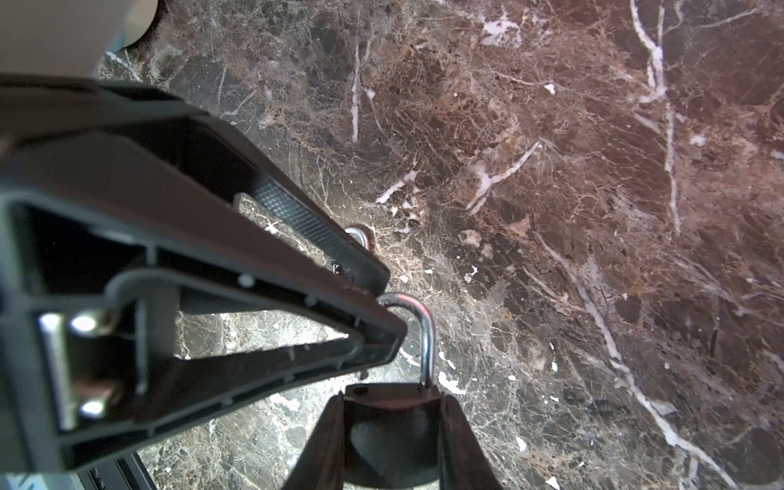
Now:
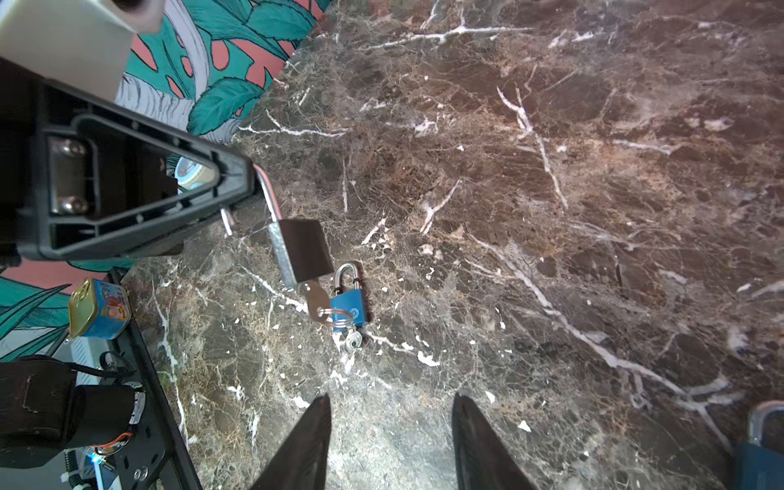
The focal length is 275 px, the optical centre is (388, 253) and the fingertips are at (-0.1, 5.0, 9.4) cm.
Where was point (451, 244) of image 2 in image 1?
[507, 241]
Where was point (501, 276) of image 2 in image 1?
[566, 304]
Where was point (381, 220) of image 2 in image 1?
[409, 173]
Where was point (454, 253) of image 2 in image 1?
[510, 255]
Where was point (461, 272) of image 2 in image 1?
[514, 284]
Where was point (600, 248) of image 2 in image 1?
[703, 302]
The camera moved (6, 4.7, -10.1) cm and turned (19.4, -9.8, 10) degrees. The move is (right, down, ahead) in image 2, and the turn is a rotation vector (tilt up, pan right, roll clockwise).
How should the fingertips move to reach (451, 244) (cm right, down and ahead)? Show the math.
Same point in image 1: (507, 241)
Lens distortion: small
Without the rotation = (507, 241) rotated by (-19.4, 9.8, -10) degrees = (577, 311)
Shift in x = 577 - 451 = 126 px
Pixels from centre = 577 - 388 = 189 px
Depth = (focal length * move right - pixels from centre * move ahead) / shift = (275 * 6 - 189 * (-10.1)) / 126 = (1650 - (-1908.9)) / 126 = 3558.9 / 126 = 28.2 cm
Right of the camera = (x - centre x) * depth / focal length = (451 - 388) * 28.2 / 275 = 6.5 cm
Down from the camera = (y - centre y) * depth / focal length = (244 - 253) * 28.2 / 275 = -0.9 cm
Offset = (right, down, depth) - fingertips = (6.5, -0.9, 28.2) - (-0.1, 5.0, 9.4) = (6.6, -5.9, 18.8) cm
If I closed now, would that point be between the fingertips? no
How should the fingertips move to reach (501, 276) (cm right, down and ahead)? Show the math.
Same point in image 1: (566, 304)
Lens distortion: small
Without the rotation = (566, 304) rotated by (-19.4, 9.8, -10) degrees = (689, 380)
Shift in x = 689 - 501 = 188 px
Pixels from centre = 689 - 388 = 301 px
Depth = (focal length * move right - pixels from centre * move ahead) / shift = (275 * 6 - 301 * (-10.1)) / 188 = (1650 - (-3040.1)) / 188 = 4690.1 / 188 = 24.9 cm
Right of the camera ~ 10.2 cm
Down from the camera ~ 1.9 cm
Offset = (right, down, depth) - fingertips = (10.2, 1.9, 24.9) - (-0.1, 5.0, 9.4) = (10.3, -3.1, 15.5) cm
If I closed now, would that point be between the fingertips? no
